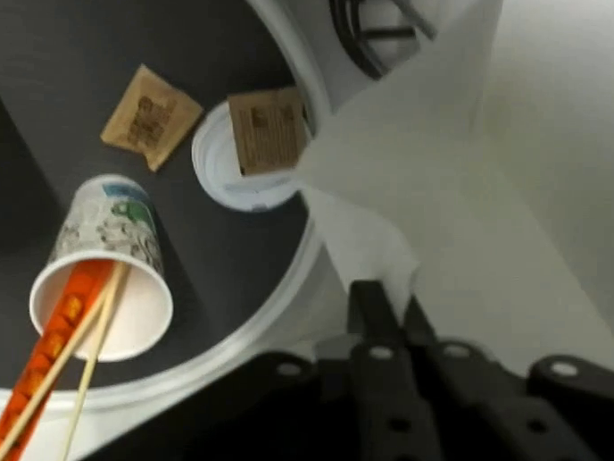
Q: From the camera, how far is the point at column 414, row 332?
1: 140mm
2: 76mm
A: 1
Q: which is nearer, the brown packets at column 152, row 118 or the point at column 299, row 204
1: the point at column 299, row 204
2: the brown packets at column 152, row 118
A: 2
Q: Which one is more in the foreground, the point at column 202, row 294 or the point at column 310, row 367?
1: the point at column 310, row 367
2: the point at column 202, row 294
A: 1
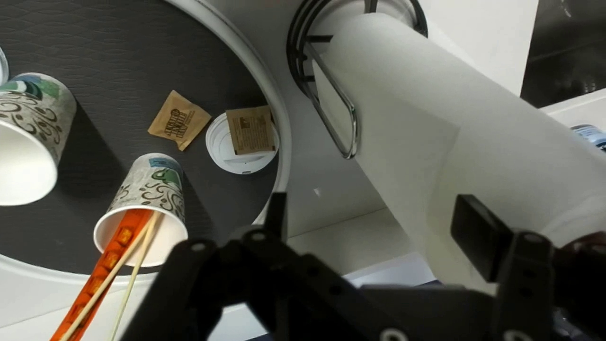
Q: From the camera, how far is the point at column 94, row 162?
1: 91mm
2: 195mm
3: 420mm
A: 3
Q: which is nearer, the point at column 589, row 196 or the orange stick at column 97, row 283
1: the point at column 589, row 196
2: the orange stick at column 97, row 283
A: 1
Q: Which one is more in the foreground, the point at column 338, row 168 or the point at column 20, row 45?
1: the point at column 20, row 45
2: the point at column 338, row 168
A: 1
